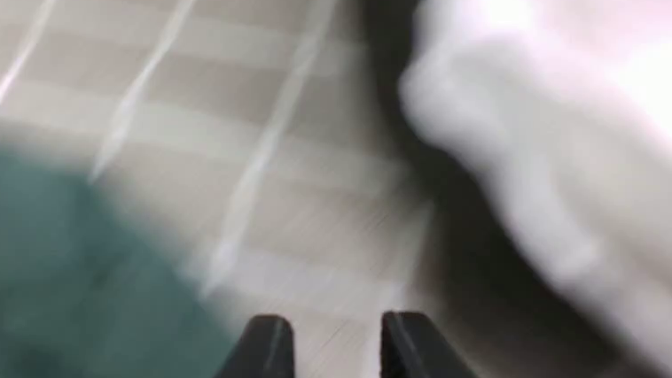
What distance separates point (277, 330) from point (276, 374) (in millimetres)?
12

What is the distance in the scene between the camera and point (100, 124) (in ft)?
0.86

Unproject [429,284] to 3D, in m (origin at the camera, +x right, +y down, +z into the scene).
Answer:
(0.025, 0.025, 0.214)

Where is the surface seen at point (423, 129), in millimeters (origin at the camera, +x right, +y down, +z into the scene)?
(26, -18, 238)

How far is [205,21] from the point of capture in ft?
0.90

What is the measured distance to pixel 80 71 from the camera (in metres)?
0.28

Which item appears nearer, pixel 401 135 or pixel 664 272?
pixel 664 272

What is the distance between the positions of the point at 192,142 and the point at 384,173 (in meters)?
0.06

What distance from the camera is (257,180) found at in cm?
24.0

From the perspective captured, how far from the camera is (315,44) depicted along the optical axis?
261 mm

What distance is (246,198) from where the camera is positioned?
0.24 m

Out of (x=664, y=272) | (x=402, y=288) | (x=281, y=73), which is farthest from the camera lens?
(x=281, y=73)

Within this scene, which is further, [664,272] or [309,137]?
[309,137]

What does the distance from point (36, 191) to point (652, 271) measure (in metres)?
0.18

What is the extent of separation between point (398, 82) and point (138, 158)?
85 mm

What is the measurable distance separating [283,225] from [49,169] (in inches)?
3.27

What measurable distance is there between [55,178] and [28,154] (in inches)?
0.62

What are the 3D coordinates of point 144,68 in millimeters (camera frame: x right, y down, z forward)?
(-65, -41, 271)

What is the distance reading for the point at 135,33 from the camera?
28.0 centimetres

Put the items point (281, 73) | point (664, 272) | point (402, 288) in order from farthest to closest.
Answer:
1. point (281, 73)
2. point (402, 288)
3. point (664, 272)

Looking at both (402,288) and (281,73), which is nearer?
(402,288)

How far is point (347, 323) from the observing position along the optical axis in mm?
212

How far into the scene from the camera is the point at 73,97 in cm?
27.1
